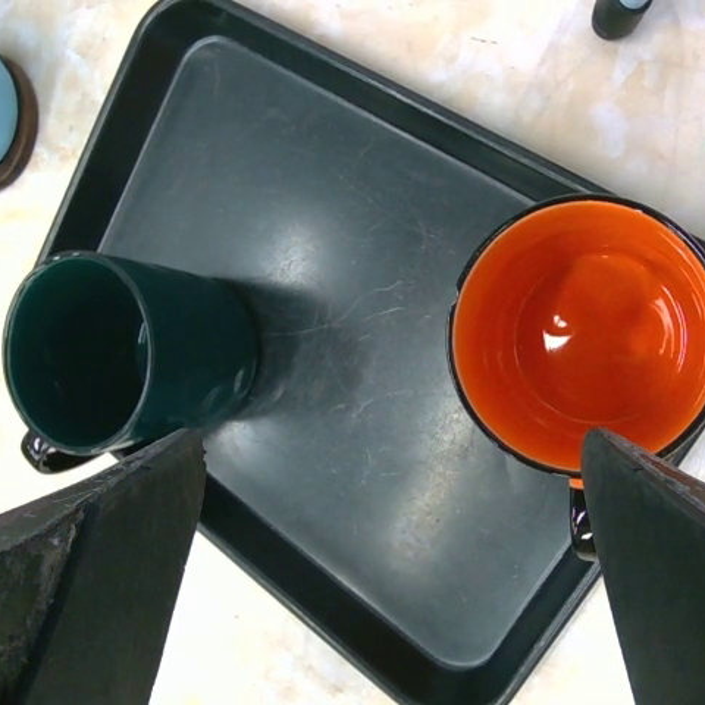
Lining my fingers up with the dark green mug takes a sideways move of 6 inches to the left.
The black tray at (281, 176) is positioned to the gripper's left.
Along the gripper's pointing direction, the dark green mug lies ahead of the fingertips by 6 inches.
